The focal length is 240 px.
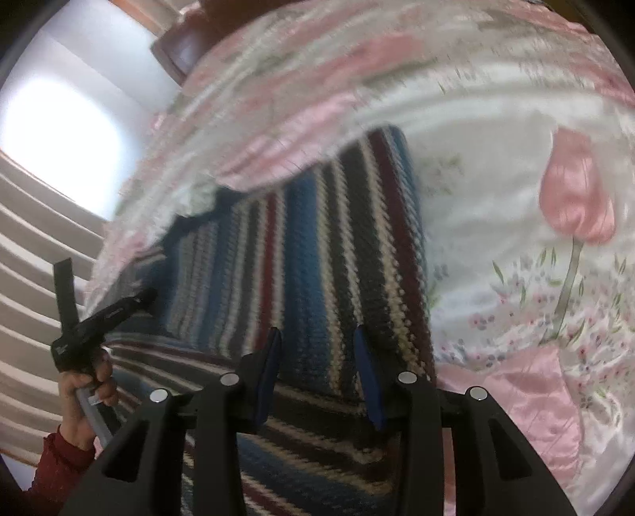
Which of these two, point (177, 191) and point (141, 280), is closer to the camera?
point (141, 280)

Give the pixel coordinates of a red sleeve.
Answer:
(60, 464)

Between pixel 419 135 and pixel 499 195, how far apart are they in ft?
0.260

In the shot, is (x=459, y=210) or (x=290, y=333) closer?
(x=459, y=210)

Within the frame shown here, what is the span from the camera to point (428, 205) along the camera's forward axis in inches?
5.38

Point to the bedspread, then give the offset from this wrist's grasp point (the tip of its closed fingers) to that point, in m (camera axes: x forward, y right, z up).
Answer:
(496, 191), offset (-0.021, 0.104, 0.083)

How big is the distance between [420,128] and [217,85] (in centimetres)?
87.8

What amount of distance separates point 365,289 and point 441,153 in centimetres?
11.0

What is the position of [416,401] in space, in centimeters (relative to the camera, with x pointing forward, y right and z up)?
(6.4, 3.1, -4.1)

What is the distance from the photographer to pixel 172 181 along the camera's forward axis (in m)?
0.454

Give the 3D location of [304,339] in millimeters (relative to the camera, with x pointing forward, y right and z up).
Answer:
(144, -8, -42)

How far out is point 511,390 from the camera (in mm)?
72

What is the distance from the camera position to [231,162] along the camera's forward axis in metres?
0.313

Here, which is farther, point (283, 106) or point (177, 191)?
point (177, 191)

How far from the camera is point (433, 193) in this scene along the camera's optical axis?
136 millimetres

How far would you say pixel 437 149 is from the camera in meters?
0.141

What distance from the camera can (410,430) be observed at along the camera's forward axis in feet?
0.174

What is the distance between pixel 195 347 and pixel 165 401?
173 mm

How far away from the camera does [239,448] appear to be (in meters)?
0.142
